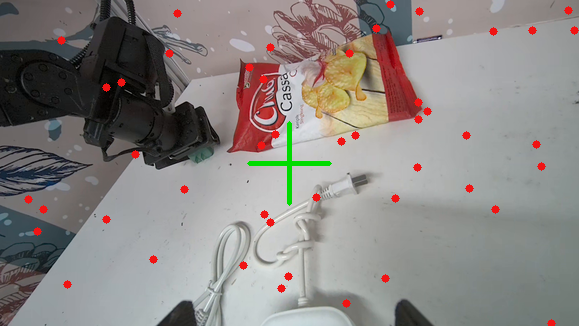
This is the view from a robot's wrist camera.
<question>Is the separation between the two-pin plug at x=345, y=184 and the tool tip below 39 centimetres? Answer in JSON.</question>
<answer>{"estimate": true}</answer>
